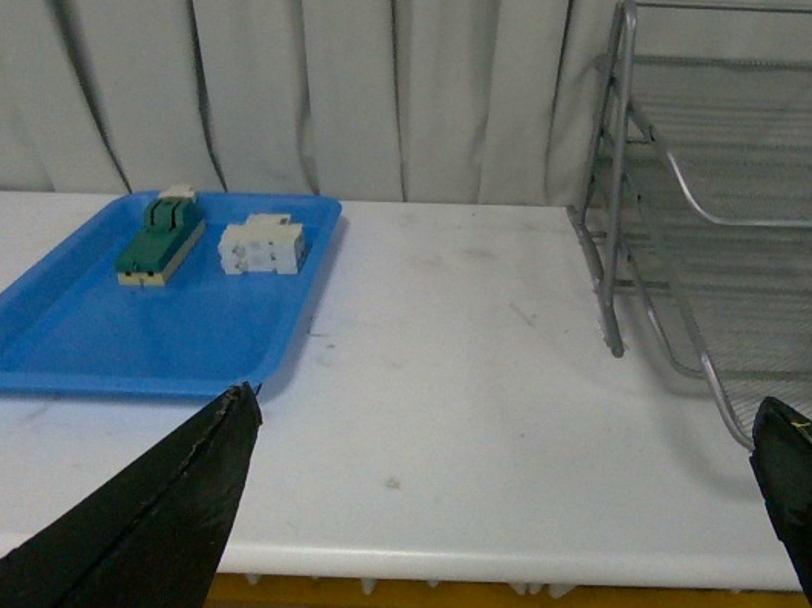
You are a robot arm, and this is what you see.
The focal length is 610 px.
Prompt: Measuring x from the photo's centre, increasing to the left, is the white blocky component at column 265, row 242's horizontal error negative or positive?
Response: positive

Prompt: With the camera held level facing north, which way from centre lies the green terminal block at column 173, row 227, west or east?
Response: west

